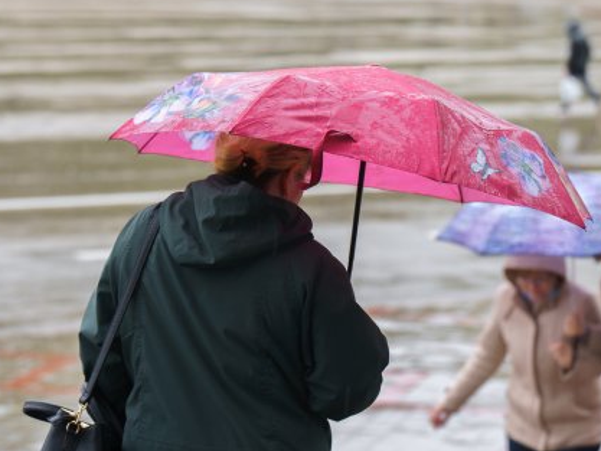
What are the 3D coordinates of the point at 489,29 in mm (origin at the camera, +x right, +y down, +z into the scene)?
(4233, -4395, 62351)

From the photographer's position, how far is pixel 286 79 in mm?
6812

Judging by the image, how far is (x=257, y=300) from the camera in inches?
255

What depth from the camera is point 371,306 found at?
67.0 feet

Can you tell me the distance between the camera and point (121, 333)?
6.73m

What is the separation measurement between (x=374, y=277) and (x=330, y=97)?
50.4ft

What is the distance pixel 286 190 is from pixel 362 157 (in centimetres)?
31

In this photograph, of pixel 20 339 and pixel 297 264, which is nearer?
pixel 297 264

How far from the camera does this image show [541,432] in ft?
36.5

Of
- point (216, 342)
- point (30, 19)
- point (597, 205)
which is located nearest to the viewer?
point (216, 342)

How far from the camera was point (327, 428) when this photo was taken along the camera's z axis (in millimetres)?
6775

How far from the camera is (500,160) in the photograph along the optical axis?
6905mm

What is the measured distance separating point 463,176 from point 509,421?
4878 mm

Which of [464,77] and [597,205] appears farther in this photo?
[464,77]

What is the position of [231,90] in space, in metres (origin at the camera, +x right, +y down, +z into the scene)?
(-0.17, -0.34, 6.98)

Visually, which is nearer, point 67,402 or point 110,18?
point 67,402

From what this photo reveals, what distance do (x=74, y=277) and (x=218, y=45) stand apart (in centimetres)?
3014

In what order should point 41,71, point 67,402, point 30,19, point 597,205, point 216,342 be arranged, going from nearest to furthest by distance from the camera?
point 216,342, point 597,205, point 67,402, point 41,71, point 30,19

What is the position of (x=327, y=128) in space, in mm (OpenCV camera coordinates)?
(64, -226, 6521)

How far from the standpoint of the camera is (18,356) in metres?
17.9

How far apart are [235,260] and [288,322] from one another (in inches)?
7.5

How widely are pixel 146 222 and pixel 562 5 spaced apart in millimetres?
68453

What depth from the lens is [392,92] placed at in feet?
22.7
